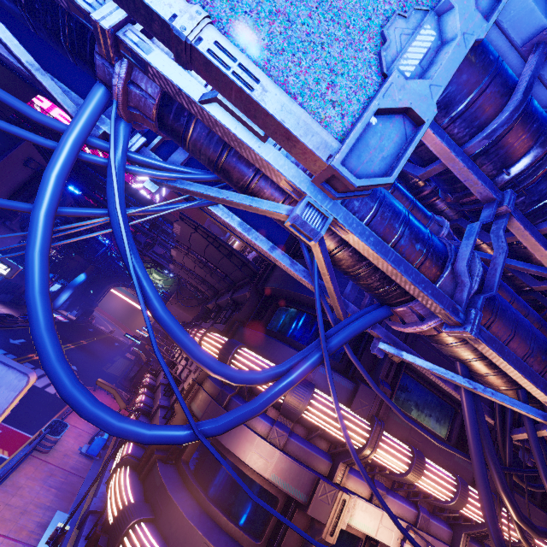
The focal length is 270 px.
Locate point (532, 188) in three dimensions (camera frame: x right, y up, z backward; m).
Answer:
(4.13, 1.36, -4.36)

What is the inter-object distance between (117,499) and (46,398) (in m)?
18.7

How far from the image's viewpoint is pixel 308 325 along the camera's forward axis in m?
8.91

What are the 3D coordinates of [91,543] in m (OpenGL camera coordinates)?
(-5.20, -7.69, -7.80)

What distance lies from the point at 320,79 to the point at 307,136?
2.04 ft

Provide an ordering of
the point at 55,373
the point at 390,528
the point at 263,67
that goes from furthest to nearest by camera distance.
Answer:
the point at 390,528, the point at 55,373, the point at 263,67

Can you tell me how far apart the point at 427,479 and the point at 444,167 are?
26.0 ft

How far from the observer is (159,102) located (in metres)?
3.16

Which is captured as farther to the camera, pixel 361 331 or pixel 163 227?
pixel 163 227

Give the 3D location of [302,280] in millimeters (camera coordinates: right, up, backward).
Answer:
(537, -132, -4984)

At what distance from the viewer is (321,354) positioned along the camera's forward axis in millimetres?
3785

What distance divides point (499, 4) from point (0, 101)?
5713mm

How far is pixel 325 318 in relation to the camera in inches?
341

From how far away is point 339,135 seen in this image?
2.33 meters

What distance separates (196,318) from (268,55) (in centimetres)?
2400

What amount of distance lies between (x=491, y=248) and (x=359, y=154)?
634 centimetres

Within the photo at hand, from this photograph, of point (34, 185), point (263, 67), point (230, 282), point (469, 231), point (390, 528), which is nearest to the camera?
point (263, 67)

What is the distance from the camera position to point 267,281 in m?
10.5

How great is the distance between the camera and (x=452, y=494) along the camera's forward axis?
7.57 metres

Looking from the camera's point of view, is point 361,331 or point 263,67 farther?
point 361,331

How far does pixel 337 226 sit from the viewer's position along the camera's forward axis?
3088 mm

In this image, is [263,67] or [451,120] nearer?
[263,67]

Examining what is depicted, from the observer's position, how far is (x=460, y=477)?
789 cm
